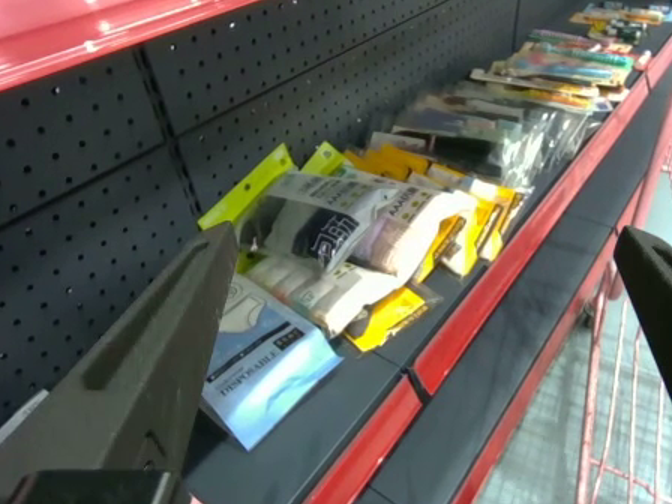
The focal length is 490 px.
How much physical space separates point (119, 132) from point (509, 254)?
43.9 centimetres

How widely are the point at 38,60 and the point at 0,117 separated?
14.66 inches

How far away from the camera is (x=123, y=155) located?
1.712 ft

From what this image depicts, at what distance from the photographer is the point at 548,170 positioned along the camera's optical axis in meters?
0.696

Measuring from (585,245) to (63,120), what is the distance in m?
1.008

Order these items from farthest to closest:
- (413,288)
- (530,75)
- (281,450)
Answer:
(530,75)
(413,288)
(281,450)

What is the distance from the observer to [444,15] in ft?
2.774

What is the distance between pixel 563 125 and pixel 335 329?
0.500 metres

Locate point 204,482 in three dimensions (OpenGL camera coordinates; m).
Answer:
(-0.105, -0.189, -0.423)

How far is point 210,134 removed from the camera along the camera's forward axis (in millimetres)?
586

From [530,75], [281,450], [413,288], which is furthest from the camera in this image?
[530,75]

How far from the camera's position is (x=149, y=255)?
0.580 meters

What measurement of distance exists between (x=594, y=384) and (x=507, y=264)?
0.472m

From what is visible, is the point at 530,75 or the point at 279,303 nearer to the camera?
the point at 279,303

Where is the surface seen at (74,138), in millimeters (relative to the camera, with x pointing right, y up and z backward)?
(-232, 101, -485)

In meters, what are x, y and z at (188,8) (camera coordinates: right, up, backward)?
(-0.041, 0.070, -0.151)

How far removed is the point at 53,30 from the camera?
0.131m

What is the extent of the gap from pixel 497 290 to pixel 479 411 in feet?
1.142

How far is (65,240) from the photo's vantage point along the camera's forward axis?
508 millimetres

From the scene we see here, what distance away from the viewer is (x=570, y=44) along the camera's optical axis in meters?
1.052

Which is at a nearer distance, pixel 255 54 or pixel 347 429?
pixel 347 429

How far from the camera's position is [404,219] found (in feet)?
1.800
